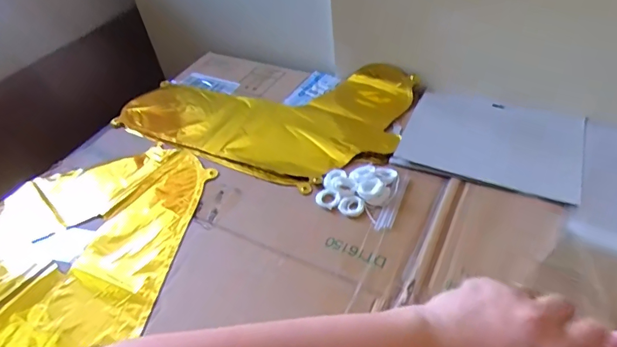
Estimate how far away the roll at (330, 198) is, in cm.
47.7
